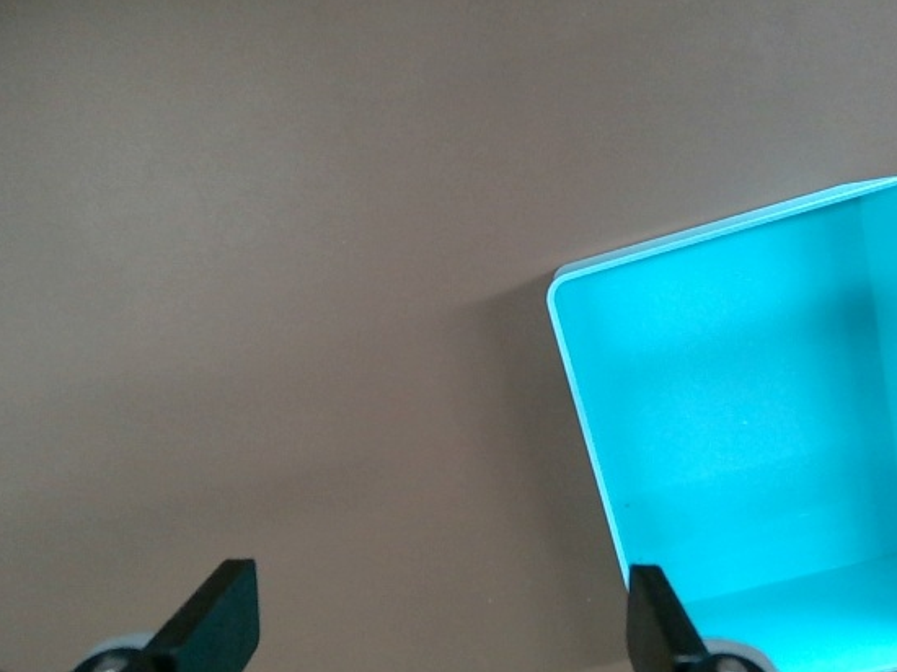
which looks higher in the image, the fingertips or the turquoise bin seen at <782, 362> The turquoise bin seen at <782, 362>.
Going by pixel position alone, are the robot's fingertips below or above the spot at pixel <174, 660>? Above.
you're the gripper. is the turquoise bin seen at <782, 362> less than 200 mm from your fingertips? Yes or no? No.
